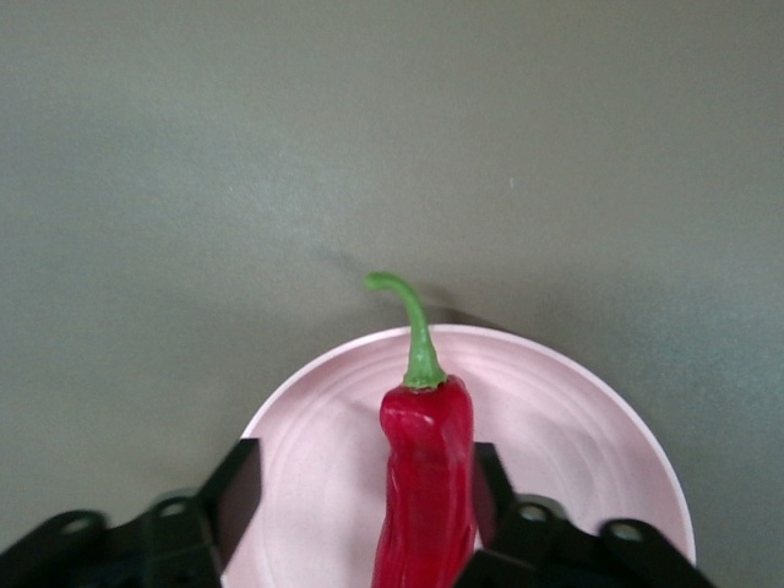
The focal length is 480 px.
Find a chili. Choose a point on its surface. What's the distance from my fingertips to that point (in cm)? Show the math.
Where the fingertips would meet: at (366, 478), depth ≈ 16.4 cm
Chili: at (425, 479), depth ≈ 17.4 cm
Ahead = object depth − fingertip depth = 17.4 − 16.4 = 1.0 cm
Right of the fingertips ≈ 2.1 cm
Down from the fingertips ≈ 0.4 cm
Straight-line distance = √(ahead² + right² + down²) = √(1.0² + 2.1² + 0.4²) = 2.4 cm
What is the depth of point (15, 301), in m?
0.24
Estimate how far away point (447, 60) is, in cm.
20.8
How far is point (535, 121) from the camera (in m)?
0.21
